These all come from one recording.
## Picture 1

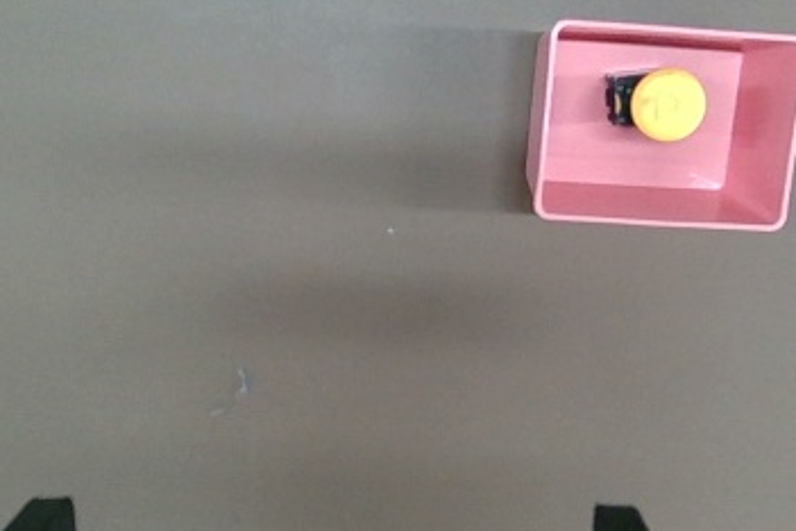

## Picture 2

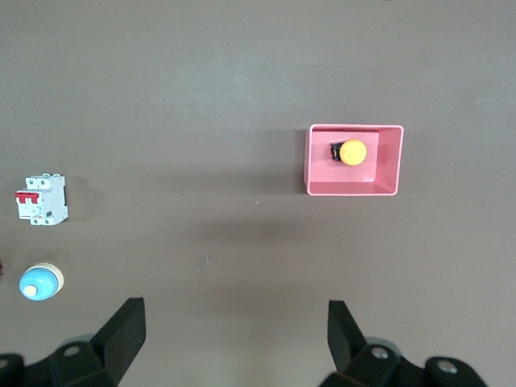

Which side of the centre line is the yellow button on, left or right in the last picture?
right
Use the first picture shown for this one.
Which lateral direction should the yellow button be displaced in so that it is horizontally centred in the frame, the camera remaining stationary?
left
